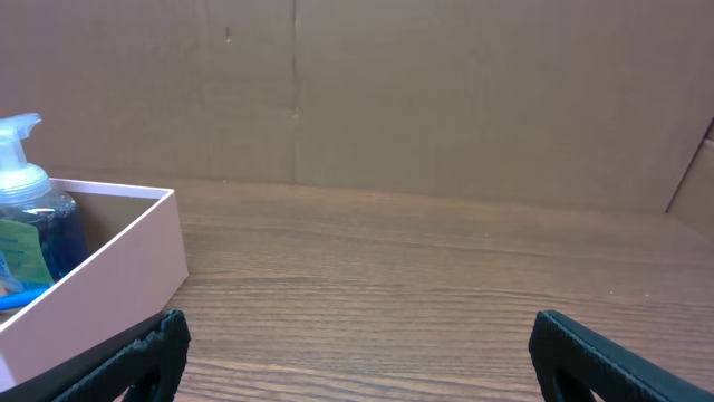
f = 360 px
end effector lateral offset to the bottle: Left: 26.9 centimeters
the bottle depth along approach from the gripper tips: 19.0 centimeters
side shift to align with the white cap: Left: 27.2 centimeters
